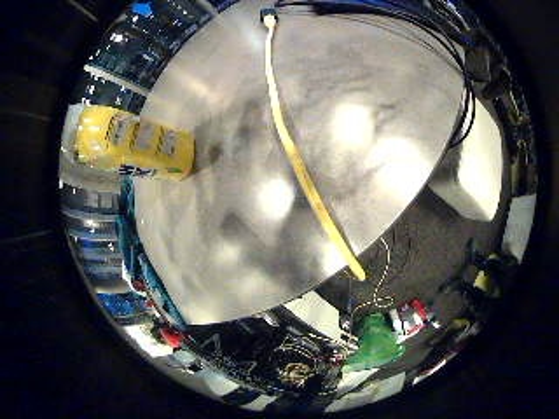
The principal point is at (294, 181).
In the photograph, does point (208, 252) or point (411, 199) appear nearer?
point (411, 199)

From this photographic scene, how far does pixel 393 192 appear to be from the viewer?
2.65 inches

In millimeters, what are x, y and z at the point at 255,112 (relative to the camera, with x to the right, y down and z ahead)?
(-35, -53, 101)

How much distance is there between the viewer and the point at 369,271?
62.8 centimetres

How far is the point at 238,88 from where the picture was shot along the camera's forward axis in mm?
112

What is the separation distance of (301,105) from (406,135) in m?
0.076

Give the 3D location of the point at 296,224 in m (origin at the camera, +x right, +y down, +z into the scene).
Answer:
(-0.001, 0.031, 0.082)

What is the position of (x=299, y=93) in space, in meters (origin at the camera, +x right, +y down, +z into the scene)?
(0.002, -0.064, 0.091)

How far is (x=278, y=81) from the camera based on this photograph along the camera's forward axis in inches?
3.88

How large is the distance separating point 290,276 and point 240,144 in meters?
0.110

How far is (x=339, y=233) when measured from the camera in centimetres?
7.4

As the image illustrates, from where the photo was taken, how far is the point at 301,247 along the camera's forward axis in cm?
8.0

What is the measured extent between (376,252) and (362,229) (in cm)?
82.9

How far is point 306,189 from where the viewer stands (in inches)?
2.67

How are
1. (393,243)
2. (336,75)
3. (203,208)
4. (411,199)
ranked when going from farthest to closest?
1. (393,243)
2. (203,208)
3. (336,75)
4. (411,199)

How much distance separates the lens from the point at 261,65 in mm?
108

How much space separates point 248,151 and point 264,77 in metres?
0.074

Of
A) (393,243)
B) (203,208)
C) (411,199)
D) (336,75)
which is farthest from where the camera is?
(393,243)

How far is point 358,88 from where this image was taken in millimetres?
79

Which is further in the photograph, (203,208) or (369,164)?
(203,208)

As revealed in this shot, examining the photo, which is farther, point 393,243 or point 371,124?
point 393,243

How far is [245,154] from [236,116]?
4.1 cm

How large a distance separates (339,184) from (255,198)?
0.059m
